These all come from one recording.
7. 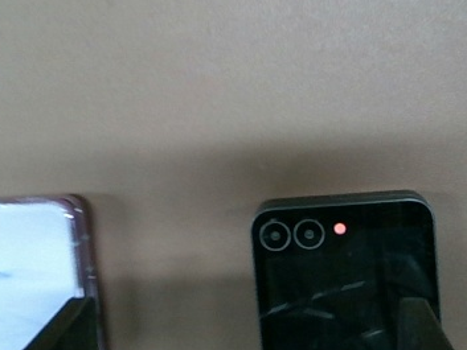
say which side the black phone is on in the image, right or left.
right

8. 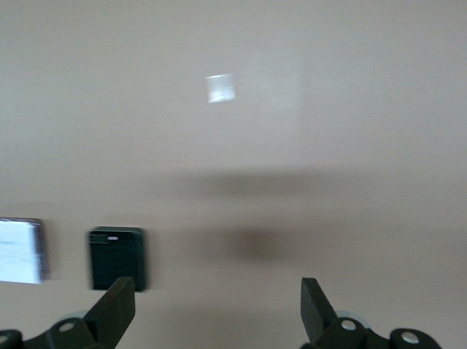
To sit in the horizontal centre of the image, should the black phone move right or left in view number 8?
right

